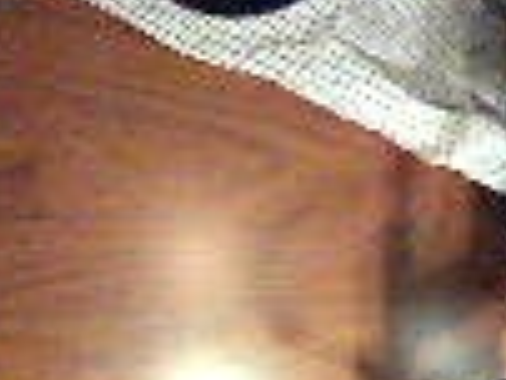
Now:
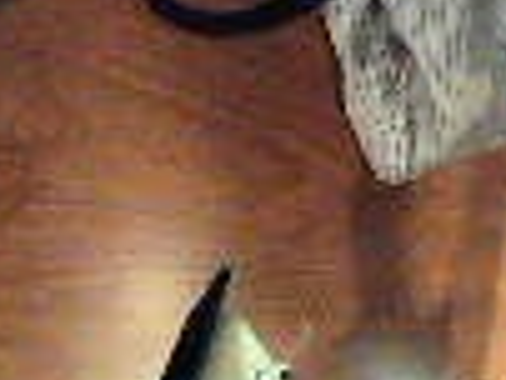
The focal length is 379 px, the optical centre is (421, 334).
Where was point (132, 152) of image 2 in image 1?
[138, 158]
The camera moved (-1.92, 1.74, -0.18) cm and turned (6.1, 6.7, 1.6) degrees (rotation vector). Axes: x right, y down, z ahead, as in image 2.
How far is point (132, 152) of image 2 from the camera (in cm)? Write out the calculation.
Match in image 1: (138, 158)
Lens distortion: too large to triangulate
Depth by eye ≈ 12.8 cm
